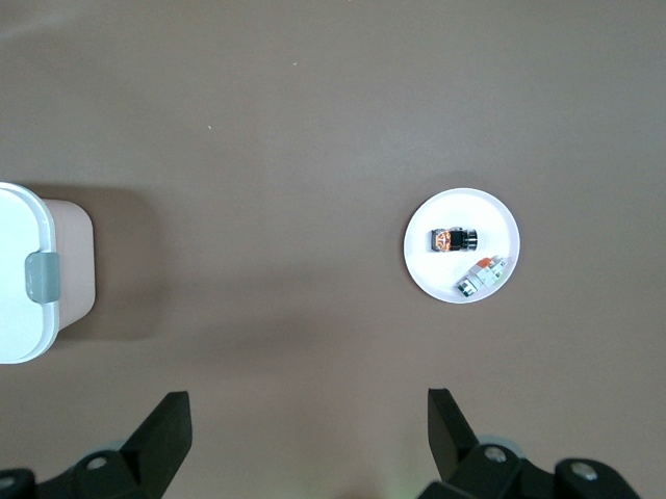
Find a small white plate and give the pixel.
[476, 211]

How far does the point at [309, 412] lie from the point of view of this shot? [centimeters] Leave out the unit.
69.3

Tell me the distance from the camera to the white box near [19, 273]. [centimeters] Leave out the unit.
50.8

